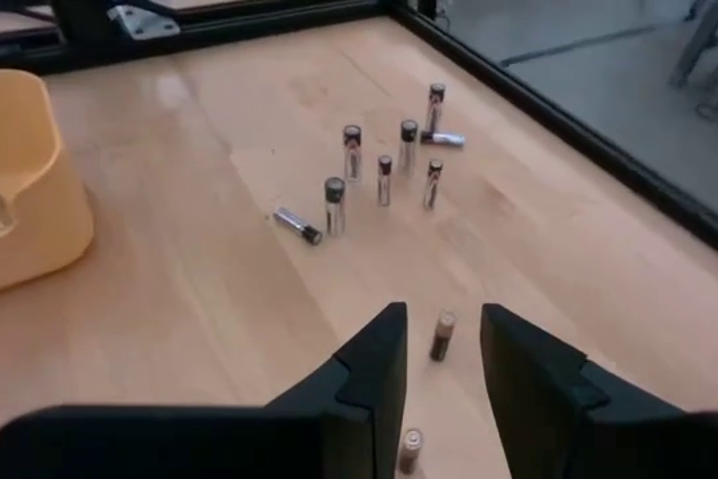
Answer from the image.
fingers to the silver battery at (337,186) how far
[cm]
20.3 cm
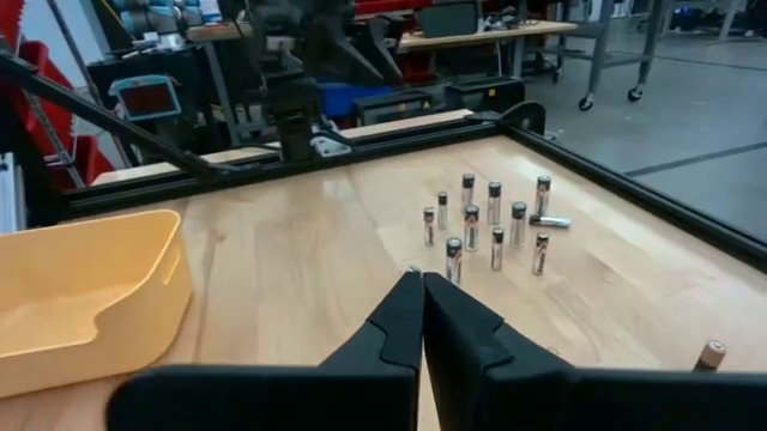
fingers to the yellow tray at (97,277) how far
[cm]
41.9 cm
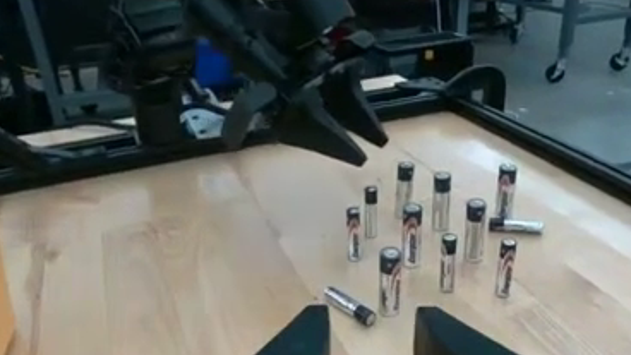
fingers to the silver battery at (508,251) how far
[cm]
28.5 cm
